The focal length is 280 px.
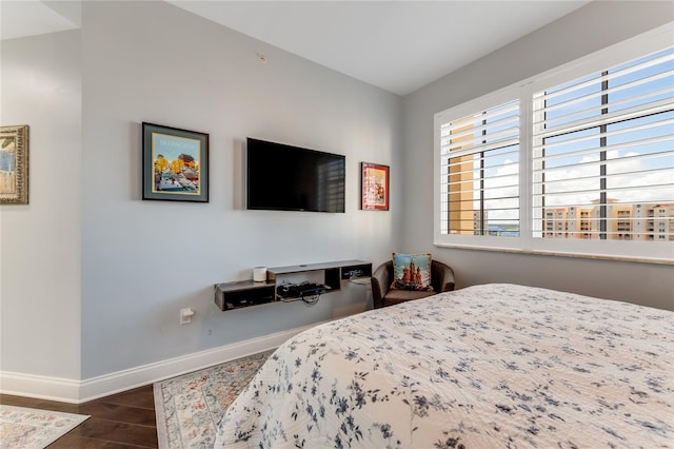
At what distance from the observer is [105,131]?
1.93 m

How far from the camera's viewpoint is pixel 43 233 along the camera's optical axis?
1.92 meters

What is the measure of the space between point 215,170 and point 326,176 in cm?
109

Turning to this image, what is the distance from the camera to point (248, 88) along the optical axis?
251 cm

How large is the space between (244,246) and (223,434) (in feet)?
5.30

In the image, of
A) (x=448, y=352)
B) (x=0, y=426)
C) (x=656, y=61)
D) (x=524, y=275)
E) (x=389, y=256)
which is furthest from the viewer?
(x=389, y=256)

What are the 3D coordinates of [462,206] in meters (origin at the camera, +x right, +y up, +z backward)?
(1.40, 0.20, -3.12)

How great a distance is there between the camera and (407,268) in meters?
3.04

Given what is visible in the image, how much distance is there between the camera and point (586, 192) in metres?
2.15

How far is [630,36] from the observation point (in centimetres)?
195

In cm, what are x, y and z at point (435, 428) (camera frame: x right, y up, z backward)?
(22, -45, -62)

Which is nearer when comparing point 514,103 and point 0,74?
point 0,74

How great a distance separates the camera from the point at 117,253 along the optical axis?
1.96 meters

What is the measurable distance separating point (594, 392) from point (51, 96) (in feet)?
10.4

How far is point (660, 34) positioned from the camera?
6.01 ft

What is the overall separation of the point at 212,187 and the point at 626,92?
3.20 metres

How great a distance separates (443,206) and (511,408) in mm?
2772

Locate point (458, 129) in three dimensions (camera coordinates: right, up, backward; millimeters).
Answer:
(1365, 1070, -3148)

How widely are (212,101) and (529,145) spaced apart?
2.77 meters

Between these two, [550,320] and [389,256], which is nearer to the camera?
[550,320]

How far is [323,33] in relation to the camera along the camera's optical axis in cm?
247

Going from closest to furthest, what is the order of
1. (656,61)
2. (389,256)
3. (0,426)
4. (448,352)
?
(448,352) → (0,426) → (656,61) → (389,256)

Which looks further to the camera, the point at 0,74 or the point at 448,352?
the point at 0,74
